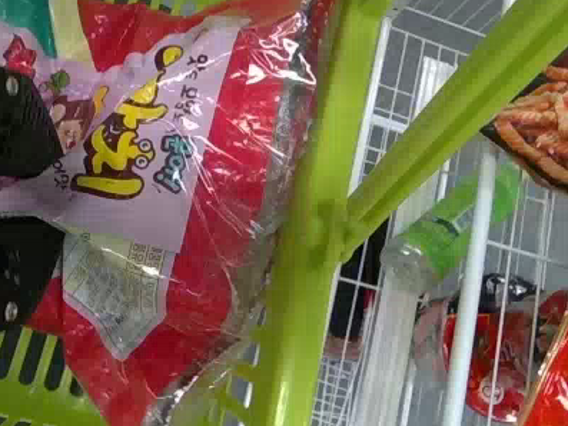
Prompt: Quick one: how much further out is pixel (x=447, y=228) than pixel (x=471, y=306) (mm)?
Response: 249 mm.

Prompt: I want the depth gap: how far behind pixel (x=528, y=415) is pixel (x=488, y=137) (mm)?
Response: 60 mm.

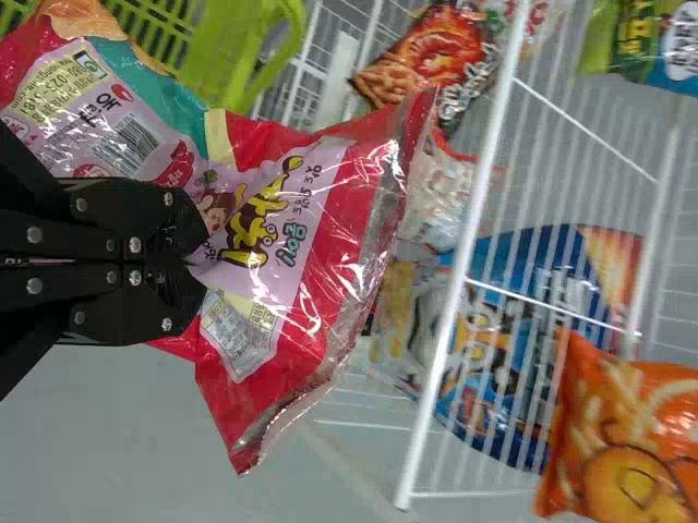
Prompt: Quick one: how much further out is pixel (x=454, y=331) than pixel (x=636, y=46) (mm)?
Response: 150 mm.

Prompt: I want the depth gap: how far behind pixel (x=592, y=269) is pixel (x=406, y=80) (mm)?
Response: 106 mm.

